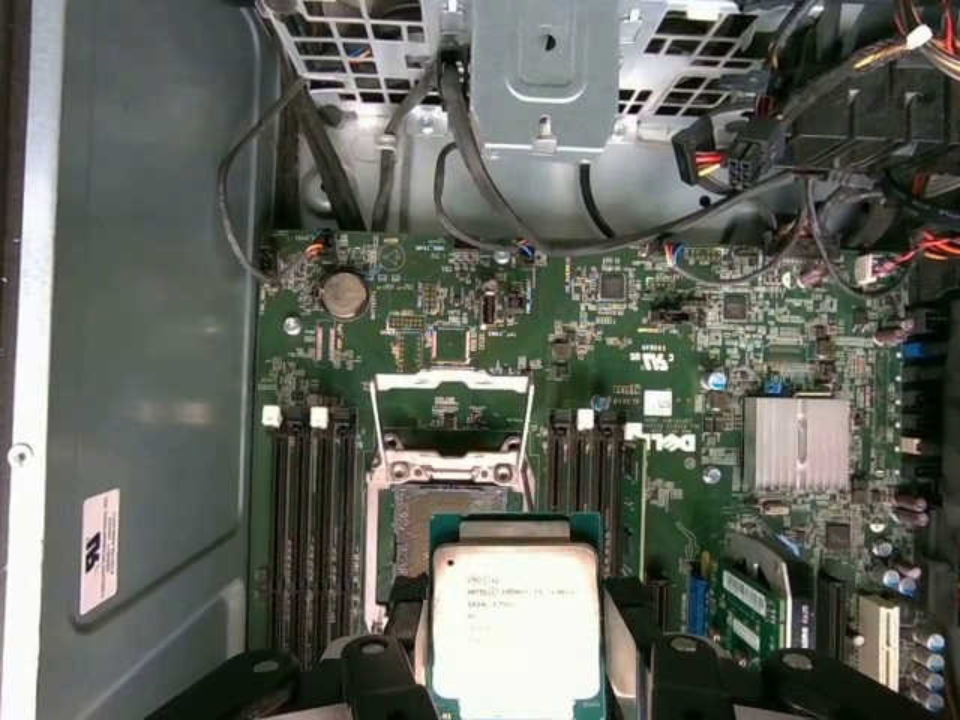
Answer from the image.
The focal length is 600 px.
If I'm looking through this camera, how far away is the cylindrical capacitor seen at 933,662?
274 mm
